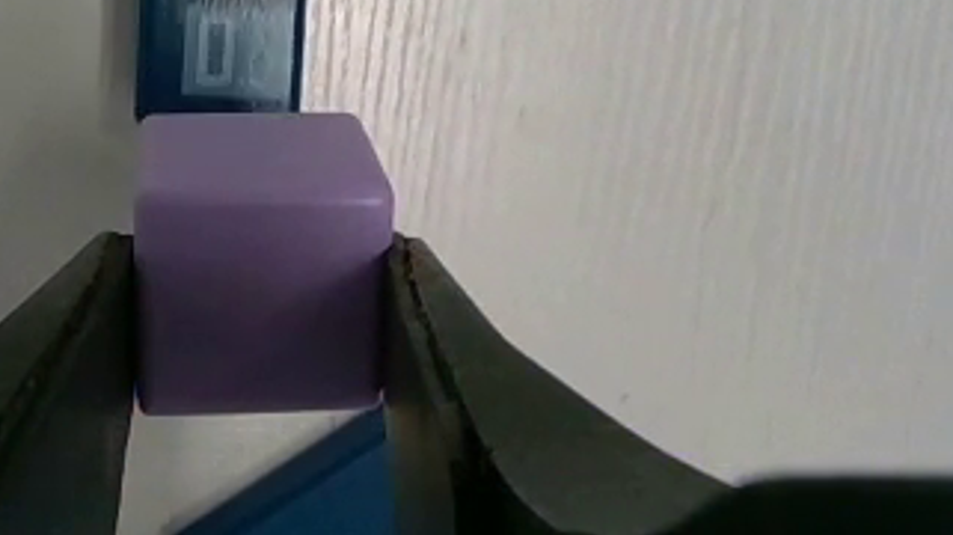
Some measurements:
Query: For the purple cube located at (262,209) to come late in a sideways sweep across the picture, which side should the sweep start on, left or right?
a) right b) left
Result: a) right
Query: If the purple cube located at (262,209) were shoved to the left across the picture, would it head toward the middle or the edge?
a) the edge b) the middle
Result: a) the edge
